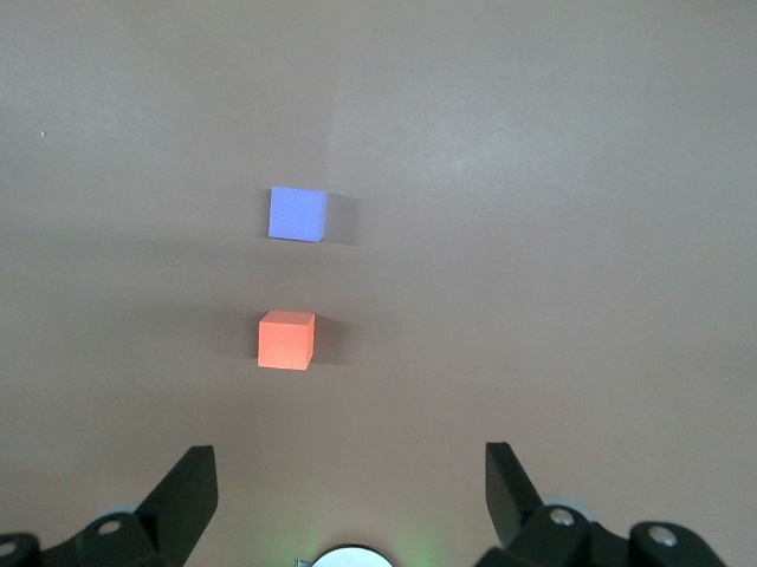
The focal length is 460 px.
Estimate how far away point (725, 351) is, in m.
0.634
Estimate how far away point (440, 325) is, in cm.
63.4
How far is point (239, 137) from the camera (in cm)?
58.5
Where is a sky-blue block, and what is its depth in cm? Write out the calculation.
Location: (298, 209)
Opposite edges: (270, 212), (326, 217)
Apparent size = √((326 - 270)² + (217 - 212)²) = 56 px
True size ≈ 6.6 cm
Distance = focal length · true size / apparent size = 460 · 6.6 / 56 = 54.2 cm
